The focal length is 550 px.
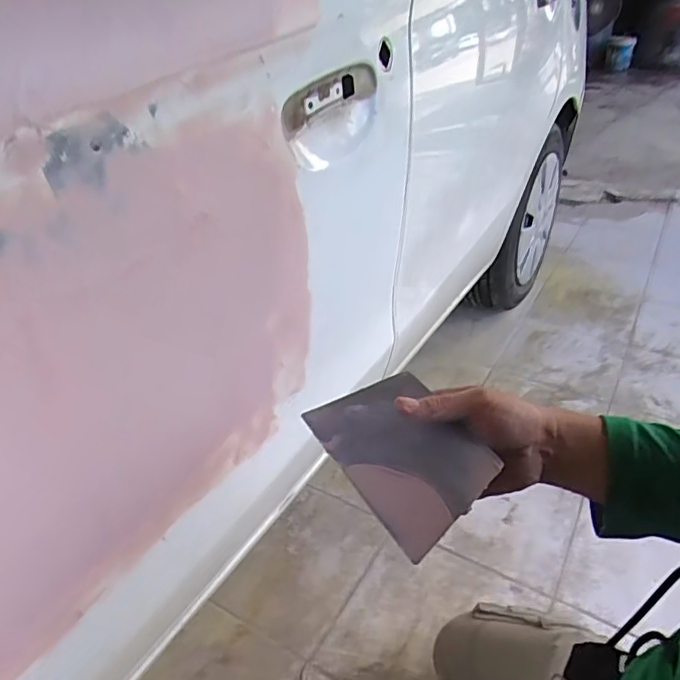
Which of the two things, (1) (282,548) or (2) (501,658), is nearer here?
(2) (501,658)

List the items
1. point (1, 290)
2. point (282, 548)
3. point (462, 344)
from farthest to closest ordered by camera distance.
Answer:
point (462, 344), point (282, 548), point (1, 290)

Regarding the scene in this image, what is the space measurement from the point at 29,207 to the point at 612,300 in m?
1.791

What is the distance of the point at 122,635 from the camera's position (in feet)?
1.786

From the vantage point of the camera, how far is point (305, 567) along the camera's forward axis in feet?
3.300

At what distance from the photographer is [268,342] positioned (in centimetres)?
55.2

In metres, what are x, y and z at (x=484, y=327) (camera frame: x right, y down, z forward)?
(0.438, -0.038, 1.670)

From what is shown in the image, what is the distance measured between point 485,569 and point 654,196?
86.32 inches

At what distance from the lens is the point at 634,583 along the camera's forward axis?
962 millimetres

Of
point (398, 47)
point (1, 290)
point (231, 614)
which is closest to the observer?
point (1, 290)

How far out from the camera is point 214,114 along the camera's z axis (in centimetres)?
41.2

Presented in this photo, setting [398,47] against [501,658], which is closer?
[398,47]

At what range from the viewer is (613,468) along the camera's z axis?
428mm

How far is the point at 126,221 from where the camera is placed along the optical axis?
0.374 meters

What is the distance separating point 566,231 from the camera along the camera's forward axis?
2.163m

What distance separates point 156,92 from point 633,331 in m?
1.620

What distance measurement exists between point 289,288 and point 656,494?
0.360 m

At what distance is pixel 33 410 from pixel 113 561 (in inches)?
7.42

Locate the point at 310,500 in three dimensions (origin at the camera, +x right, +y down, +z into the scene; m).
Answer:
(-0.060, 0.329, 1.126)

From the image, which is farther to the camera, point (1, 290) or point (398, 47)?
point (398, 47)

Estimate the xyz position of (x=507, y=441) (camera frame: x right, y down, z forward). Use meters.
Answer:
(0.128, 0.078, 0.418)

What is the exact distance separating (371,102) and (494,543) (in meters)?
0.823

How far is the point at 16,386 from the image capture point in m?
0.329
